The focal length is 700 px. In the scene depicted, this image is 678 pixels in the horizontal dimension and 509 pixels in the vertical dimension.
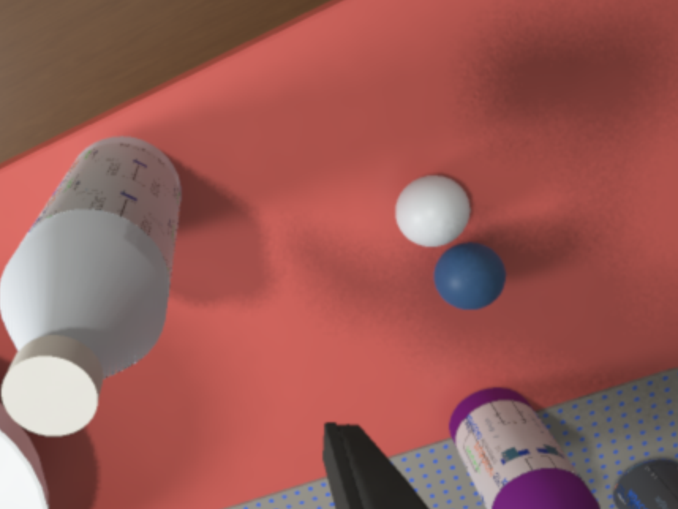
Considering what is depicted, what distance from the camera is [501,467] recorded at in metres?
0.424

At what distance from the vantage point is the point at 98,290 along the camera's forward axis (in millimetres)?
235

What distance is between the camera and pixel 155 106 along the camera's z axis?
376 millimetres

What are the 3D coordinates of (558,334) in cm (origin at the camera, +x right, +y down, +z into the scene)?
(13.8, 5.2, 47.8)

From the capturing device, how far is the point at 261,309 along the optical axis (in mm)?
436

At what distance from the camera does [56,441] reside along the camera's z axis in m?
0.451

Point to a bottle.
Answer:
(89,283)

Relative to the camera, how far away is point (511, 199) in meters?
0.435

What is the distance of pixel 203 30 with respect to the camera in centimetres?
113.7

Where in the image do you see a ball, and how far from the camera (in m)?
(432, 211), 0.388 m

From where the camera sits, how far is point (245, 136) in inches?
15.43
